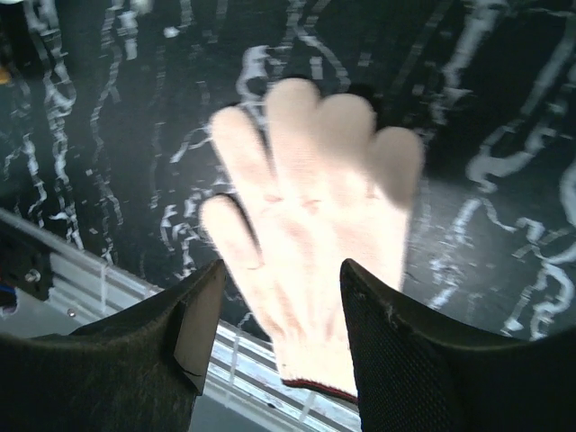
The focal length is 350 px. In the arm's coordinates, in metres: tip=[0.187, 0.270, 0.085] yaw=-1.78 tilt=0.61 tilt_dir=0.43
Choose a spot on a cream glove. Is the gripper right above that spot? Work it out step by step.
Cream glove: at (327, 197)
Where the gripper would land: (328, 214)
Offset right in the picture ≈ -0.002 m
Offset up in the picture ≈ 0.010 m
Picture right, in the arm's axes = (cos(yaw), sin(yaw)) = (cos(-1.78), sin(-1.78)) = (-0.208, -0.978)
Picture up, in the arm's axes = (-sin(yaw), cos(yaw)) = (0.978, -0.208)
Move = offset right × picture right + offset up × picture up = -0.002 × (-0.208, -0.978) + 0.010 × (0.978, -0.208) = (0.010, 0.000) m
New position = tip + move = (0.187, 0.270) + (0.010, 0.000) = (0.197, 0.270) m
Distance to move = √(0.010² + 0.000²) = 0.010 m
Lined up (within 0.02 m)? 0.010 < 0.02, so yes
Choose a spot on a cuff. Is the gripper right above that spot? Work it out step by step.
Cuff: at (320, 368)
Where the gripper would land: (328, 214)
Offset right in the picture ≈ -0.001 m
Offset up in the picture ≈ -0.119 m
Picture right, in the arm's axes = (cos(yaw), sin(yaw)) = (cos(-1.78), sin(-1.78)) = (-0.208, -0.978)
Picture up, in the arm's axes = (-sin(yaw), cos(yaw)) = (0.978, -0.208)
Move = offset right × picture right + offset up × picture up = -0.001 × (-0.208, -0.978) + (-0.119) × (0.978, -0.208) = (-0.116, 0.026) m
New position = tip + move = (0.187, 0.270) + (-0.116, 0.026) = (0.071, 0.296) m
Distance to move = √((-0.116)² + 0.026²) = 0.119 m
Lined up (within 0.02 m)? 0.119 ≥ 0.02, so no
